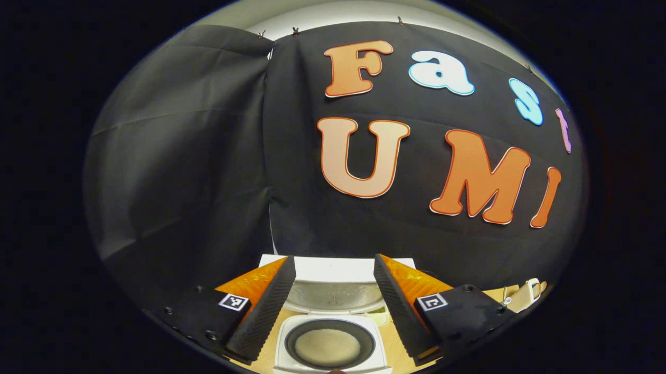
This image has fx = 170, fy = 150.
Q1. Need to know how much deeper the spot at [237, 172] is than the spot at [187, 192]. Measure in mm. A rough figure will do. Answer in a sentence.
A1. The extra depth of the spot at [237, 172] over the spot at [187, 192] is 196 mm.

Q2. how far away is the spot at [243, 218] from the camera in this shot
Measure in mm. A rough figure will do. Answer in a sentence.
A2. The z-distance from the camera to the spot at [243, 218] is 650 mm.

Q3. I'd like the distance from the camera to the spot at [275, 97]. Measure in mm. A rough figure will do. Answer in a sentence.
A3. Along the camera's viewing axis, the spot at [275, 97] is 629 mm out.

Q4. Given the spot at [247, 256] and the spot at [211, 278], return the one closer to the camera. Answer in a sentence.
A4. When the spot at [247, 256] and the spot at [211, 278] are compared by distance to the camera, the closer is the spot at [211, 278].

Q5. Say how far the spot at [275, 97] is from the spot at [187, 192]. Measure in mm. A rough figure will do. Reply in plain English.
A5. Straight-line distance, the spot at [275, 97] to the spot at [187, 192]: 574 mm.

Q6. How far is it from the spot at [211, 278] over to the spot at [247, 256], in mm? A rough figure will do. Answer in a sentence.
A6. The 3D distance between the spot at [211, 278] and the spot at [247, 256] comes to 237 mm.

Q7. Estimate how far from the lens the spot at [251, 109] is. Measure in mm. A rough figure will do. Answer in a sentence.
A7. The camera sees the spot at [251, 109] at a depth of 595 mm.

